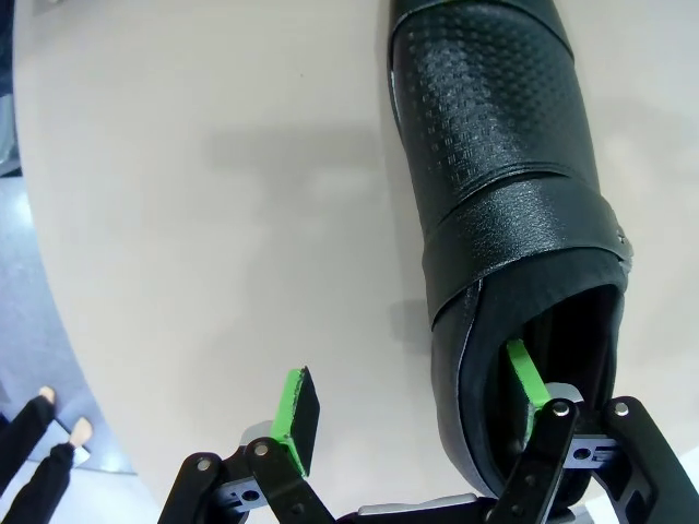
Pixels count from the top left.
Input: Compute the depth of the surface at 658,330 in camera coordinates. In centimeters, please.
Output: Somewhere near 21.8 centimeters.
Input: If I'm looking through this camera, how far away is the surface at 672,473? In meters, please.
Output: Roughly 0.064 meters from the viewpoint.
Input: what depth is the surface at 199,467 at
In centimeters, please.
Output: The depth is 9.1 centimeters.
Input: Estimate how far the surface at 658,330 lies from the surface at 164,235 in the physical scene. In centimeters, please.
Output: Approximately 31.3 centimeters.
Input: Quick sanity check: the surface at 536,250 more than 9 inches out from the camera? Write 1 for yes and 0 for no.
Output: 0
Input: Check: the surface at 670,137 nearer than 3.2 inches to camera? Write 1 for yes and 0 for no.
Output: 0
